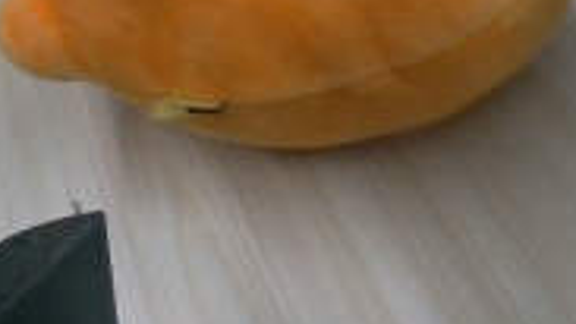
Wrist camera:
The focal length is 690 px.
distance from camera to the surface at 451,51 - 14.9 centimeters.
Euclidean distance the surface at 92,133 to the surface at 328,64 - 10.1 centimeters.
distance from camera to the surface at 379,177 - 20.4 centimeters.
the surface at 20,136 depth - 22.5 centimeters.
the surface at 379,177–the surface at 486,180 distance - 3.2 centimeters.
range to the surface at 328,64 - 15.0 centimeters.
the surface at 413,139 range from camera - 20.9 centimeters.
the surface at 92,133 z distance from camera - 22.3 centimeters.
